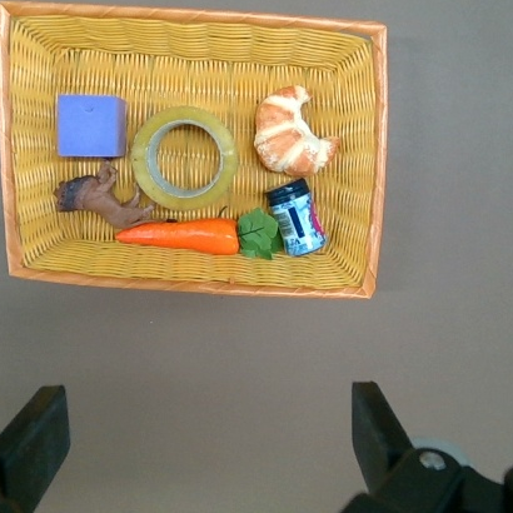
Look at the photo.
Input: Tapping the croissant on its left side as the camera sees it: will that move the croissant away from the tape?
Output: yes
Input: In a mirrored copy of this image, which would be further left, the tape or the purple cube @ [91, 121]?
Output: the tape
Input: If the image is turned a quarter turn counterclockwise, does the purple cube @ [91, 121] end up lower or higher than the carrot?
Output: lower
